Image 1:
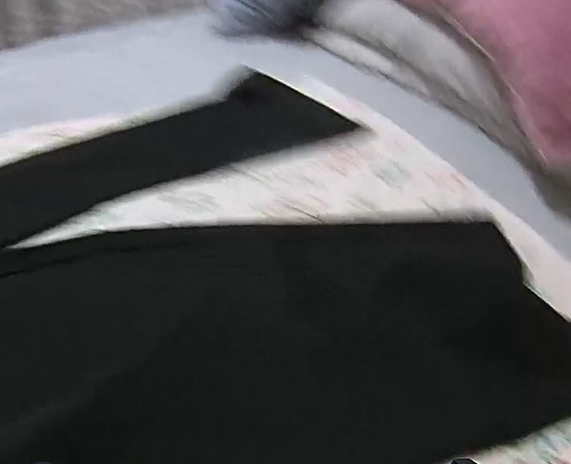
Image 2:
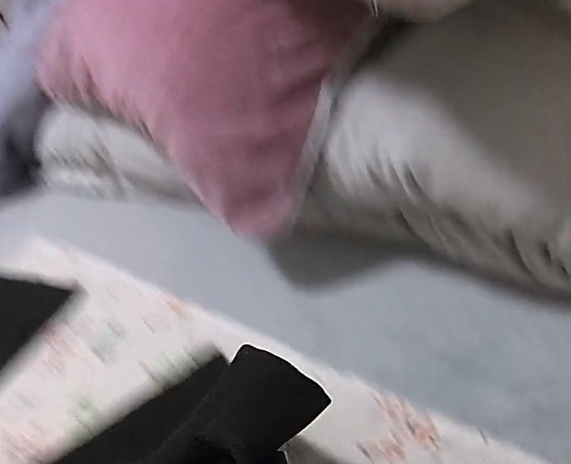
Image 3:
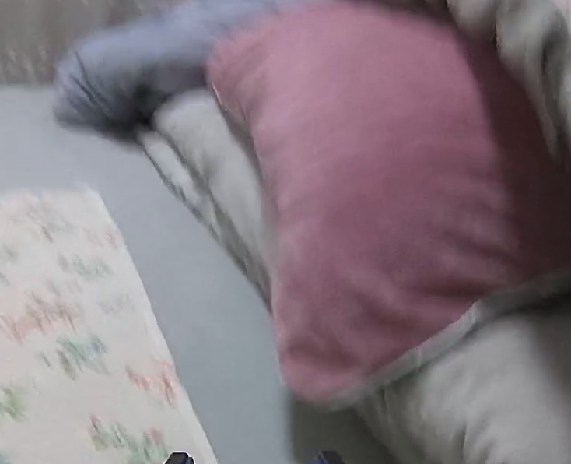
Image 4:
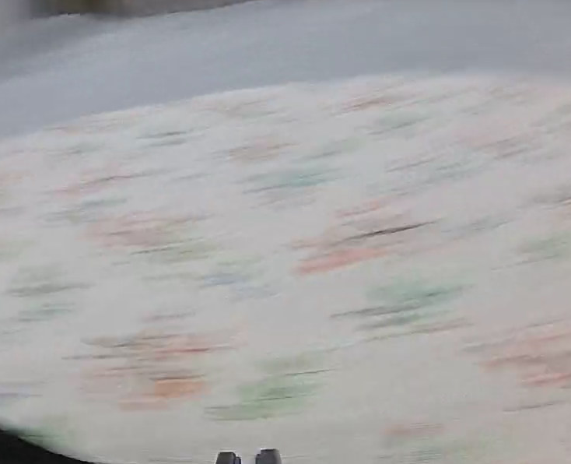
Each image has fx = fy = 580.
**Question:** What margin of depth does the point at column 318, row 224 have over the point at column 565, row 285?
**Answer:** ~0.07 meters

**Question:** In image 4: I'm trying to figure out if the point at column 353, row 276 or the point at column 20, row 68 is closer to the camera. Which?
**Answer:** The point at column 353, row 276

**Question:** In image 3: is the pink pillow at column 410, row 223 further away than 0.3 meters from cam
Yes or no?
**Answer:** No

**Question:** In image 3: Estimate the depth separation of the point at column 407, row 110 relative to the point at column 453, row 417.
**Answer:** ~0.07 meters

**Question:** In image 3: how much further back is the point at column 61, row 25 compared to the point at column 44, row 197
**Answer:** ~1.44 meters

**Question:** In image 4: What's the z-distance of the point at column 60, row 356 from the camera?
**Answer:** ~0.22 meters

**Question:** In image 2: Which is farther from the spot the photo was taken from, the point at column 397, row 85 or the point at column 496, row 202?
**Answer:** The point at column 397, row 85

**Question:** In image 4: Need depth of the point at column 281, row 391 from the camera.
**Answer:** ~0.18 meters

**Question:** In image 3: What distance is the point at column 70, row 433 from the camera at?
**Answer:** ~0.25 meters

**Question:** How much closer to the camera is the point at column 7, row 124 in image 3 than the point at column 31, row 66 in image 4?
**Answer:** 0.17 meters

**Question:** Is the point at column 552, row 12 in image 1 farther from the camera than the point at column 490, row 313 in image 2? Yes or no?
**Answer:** Yes

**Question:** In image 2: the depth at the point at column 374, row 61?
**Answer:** ~0.29 meters

